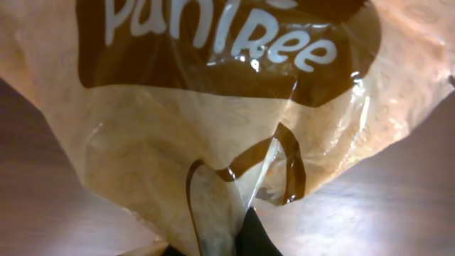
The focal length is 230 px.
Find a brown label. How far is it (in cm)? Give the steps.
Pixel: (237, 48)
Edge pixels: (79, 36), (358, 59)
Apparent size = √((358 - 79)² + (59 - 36)²) = 280 px
Actual size ≈ 26.8 cm
Depth = focal length × actual size / apparent size = 230 × 26.8 / 280 = 22.0 cm
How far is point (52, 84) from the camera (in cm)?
20.9
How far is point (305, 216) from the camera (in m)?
0.276
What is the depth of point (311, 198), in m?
0.270
